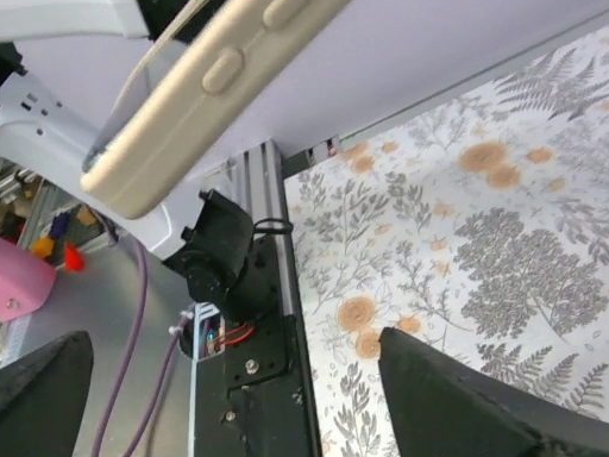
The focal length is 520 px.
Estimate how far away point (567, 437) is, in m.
0.069
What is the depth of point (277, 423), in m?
0.480
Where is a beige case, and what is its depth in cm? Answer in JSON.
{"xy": [275, 16], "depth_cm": 6.4}
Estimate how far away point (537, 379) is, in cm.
38.7
